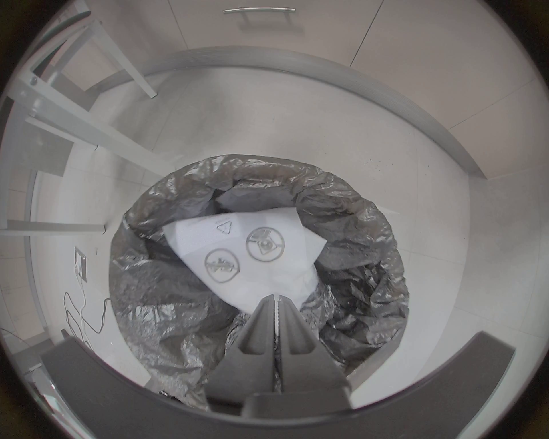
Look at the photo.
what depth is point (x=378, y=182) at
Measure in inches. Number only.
13.3

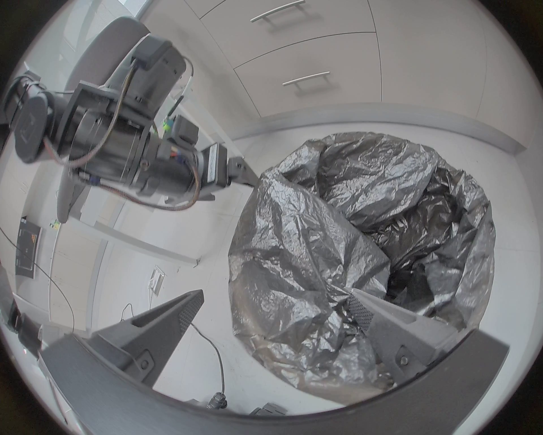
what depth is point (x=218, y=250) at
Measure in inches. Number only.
18.2

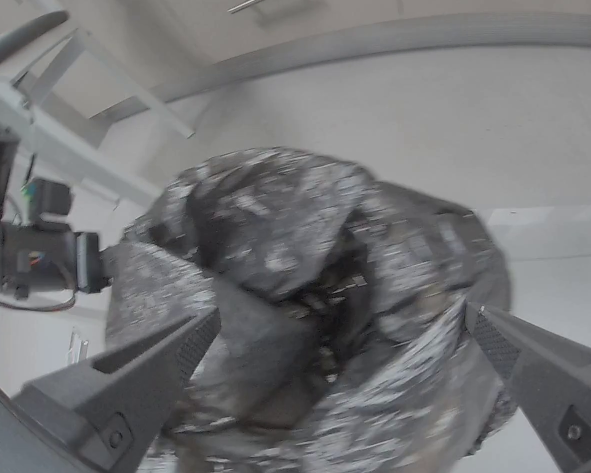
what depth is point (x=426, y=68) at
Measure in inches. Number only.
15.8

